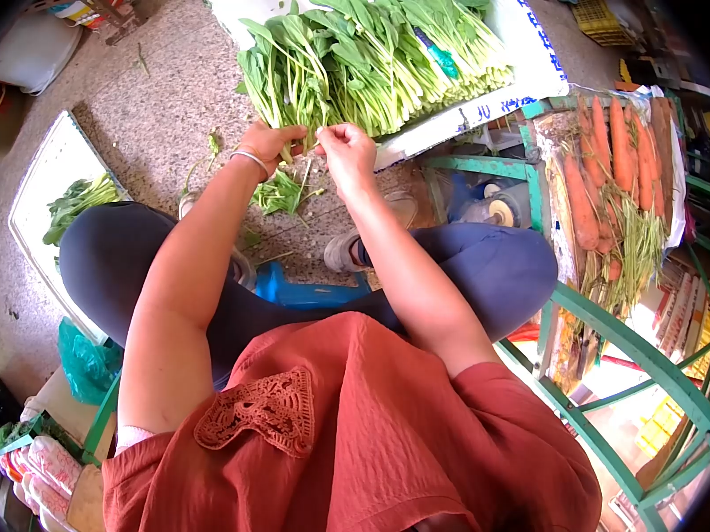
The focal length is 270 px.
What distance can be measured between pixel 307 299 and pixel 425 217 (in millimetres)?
402

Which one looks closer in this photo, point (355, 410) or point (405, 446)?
point (405, 446)

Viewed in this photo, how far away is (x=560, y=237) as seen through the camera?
35.0 cm

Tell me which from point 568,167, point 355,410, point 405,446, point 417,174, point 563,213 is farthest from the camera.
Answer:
point 417,174

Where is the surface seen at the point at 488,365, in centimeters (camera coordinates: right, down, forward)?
(12.2, 8.8, 21.6)

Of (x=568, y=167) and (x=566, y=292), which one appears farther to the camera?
(x=566, y=292)

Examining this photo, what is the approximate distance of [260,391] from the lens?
0.609ft

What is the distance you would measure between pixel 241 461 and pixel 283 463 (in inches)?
0.99

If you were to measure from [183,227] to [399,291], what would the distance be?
0.814 feet

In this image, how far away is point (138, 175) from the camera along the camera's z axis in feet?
1.557

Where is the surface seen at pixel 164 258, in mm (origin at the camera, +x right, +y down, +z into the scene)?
(-172, -9, 204)

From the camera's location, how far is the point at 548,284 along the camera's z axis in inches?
12.27

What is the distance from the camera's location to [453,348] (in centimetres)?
26.7

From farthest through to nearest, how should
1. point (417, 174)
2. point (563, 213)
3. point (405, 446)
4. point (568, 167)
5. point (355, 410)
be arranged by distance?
point (417, 174)
point (563, 213)
point (568, 167)
point (355, 410)
point (405, 446)

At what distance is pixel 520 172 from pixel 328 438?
1.361ft

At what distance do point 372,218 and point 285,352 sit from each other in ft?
0.585

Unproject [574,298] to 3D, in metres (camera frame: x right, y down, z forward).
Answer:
(0.339, 0.044, 0.316)

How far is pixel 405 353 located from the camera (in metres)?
0.238

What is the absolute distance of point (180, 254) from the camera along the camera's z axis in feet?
0.688

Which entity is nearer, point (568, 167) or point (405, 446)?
point (405, 446)

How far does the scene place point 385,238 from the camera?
0.317 meters

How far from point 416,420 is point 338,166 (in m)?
0.287

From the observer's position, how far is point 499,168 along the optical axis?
0.378m
